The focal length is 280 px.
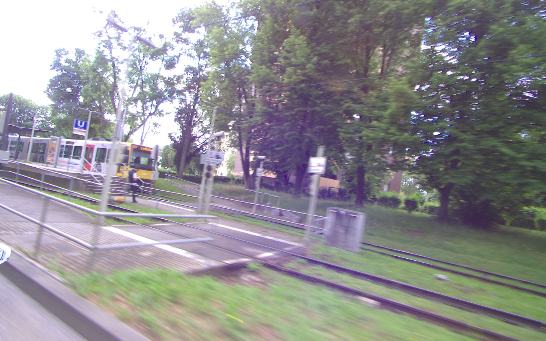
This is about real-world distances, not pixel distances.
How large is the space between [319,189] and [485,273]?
2303 cm

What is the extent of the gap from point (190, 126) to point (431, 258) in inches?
1095

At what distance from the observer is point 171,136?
128ft

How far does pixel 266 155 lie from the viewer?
2107cm

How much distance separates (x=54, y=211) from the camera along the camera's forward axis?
800 centimetres

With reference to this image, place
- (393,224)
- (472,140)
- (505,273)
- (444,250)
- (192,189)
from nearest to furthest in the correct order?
1. (505,273)
2. (444,250)
3. (472,140)
4. (393,224)
5. (192,189)

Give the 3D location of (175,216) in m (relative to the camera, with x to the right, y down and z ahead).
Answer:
(-3.99, 1.51, 11.32)

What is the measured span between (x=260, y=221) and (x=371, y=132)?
733 cm

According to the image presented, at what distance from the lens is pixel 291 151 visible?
1916 cm

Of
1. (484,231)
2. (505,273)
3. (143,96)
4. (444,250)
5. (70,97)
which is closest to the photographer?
(505,273)

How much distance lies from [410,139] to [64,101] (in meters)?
42.8

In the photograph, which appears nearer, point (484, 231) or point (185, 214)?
point (185, 214)

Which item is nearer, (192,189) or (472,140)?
(472,140)

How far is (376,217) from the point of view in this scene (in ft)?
54.6

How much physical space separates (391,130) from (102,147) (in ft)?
69.2

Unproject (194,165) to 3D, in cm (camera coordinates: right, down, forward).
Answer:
(-1027, -153, 3633)

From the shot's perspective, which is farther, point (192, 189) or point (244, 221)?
point (192, 189)

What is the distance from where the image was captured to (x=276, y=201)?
21.0 meters

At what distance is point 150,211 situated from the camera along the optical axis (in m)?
12.2

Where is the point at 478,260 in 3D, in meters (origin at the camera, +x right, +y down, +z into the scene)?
(8.10, 3.15, 11.12)

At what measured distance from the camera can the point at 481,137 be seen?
13435 mm

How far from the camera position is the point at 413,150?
14.1m

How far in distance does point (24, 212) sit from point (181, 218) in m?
4.85
